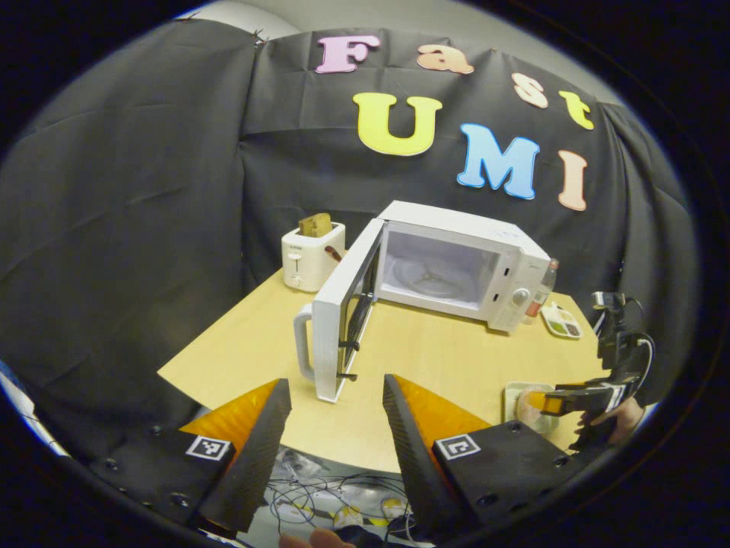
the white toaster seen at 312,255 depth estimate ... 66 centimetres
far object the surface at 187,324 vs the surface at 487,294 ... The surface at 187,324
range to the surface at 513,307 ... 57 centimetres
